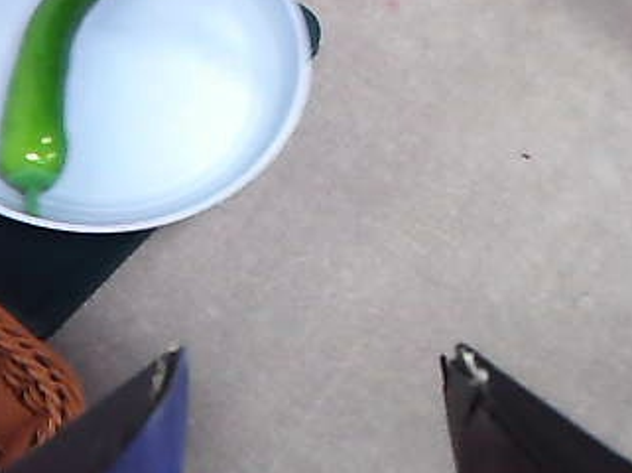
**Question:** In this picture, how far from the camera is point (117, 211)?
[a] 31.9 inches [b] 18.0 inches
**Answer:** b

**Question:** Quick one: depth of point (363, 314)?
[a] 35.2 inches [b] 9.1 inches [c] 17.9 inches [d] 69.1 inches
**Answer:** c

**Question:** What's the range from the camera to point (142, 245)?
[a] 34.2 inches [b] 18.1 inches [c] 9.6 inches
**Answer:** b

